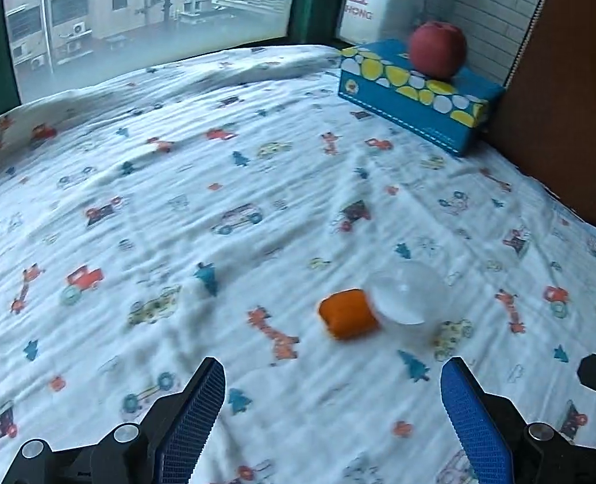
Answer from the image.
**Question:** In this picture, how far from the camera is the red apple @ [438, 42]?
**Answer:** 39.0 cm

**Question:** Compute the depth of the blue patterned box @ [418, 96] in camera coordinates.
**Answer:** 43.2 cm

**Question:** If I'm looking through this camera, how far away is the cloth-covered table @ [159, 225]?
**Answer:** 31.4 cm

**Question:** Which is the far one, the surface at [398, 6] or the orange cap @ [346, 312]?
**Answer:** The surface at [398, 6]

